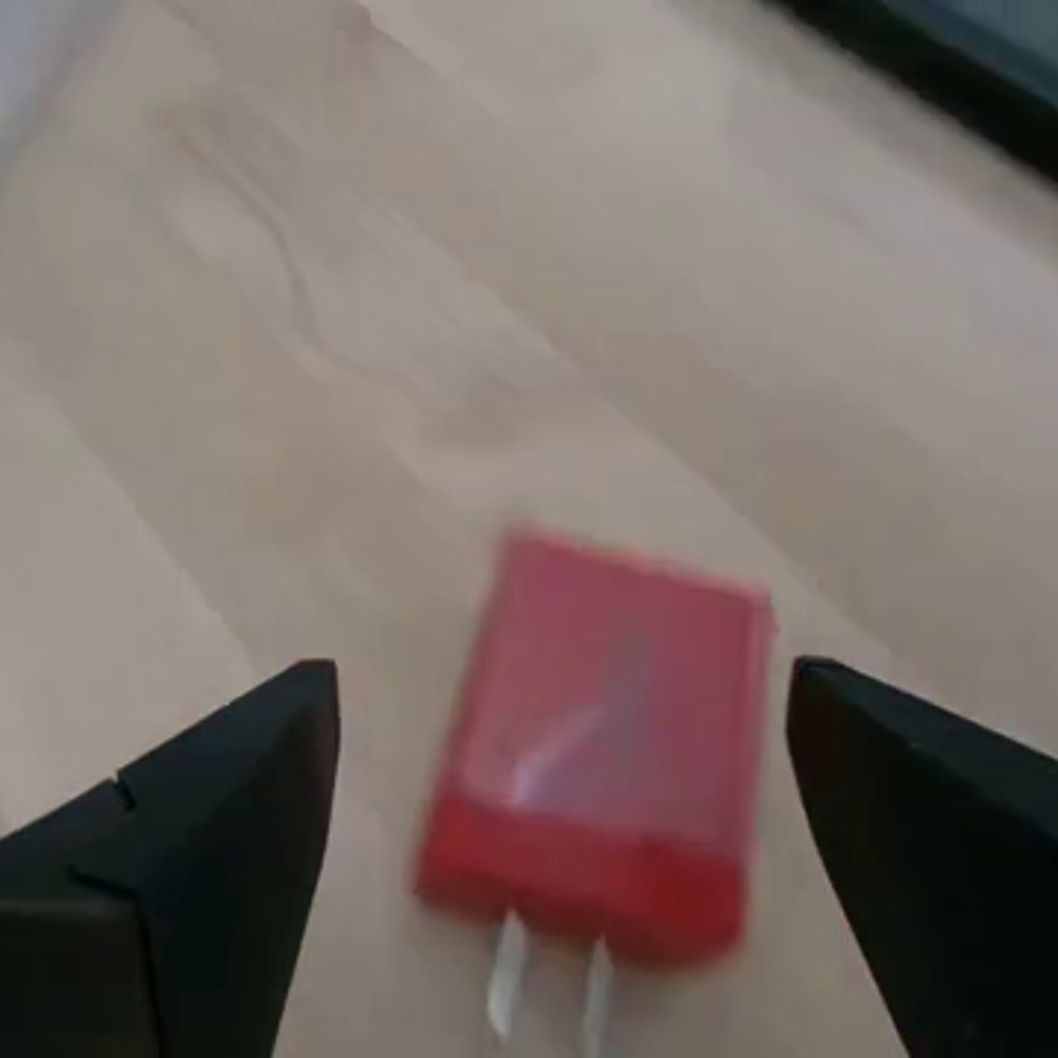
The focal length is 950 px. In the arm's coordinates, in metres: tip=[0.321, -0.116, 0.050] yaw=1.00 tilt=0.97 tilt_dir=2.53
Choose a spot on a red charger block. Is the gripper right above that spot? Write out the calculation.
Red charger block: pixel (598, 780)
Spot straight below the gripper: (532, 782)
Offset right in the picture ≈ 0.009 m
Offset up in the picture ≈ 0.000 m
Picture right, in the arm's axes = (cos(yaw), sin(yaw)) = (cos(1.00), sin(1.00)) = (0.540, 0.841)
Picture up, in the arm's axes = (-sin(yaw), cos(yaw)) = (-0.841, 0.540)
Move = offset right · picture right + offset up · picture up = 0.009 · (0.540, 0.841) + 0.000 · (-0.841, 0.540) = (0.005, 0.008) m
Target = tip + move = (0.321, -0.116) + (0.005, 0.008) = (0.326, -0.108) m
Length of the move = √(0.005² + 0.008²) = 0.009 m
Lined up (within 0.02 m)? 0.009 < 0.02, so yes
